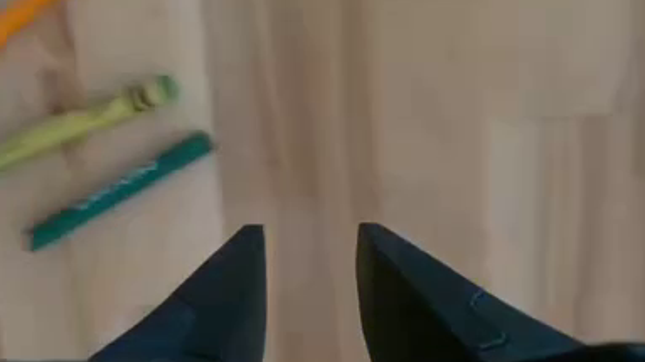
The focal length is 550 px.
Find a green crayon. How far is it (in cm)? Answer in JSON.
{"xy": [191, 149], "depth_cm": 18.1}
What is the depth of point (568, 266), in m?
0.177
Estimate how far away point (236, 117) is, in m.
0.181
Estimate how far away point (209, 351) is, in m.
0.060
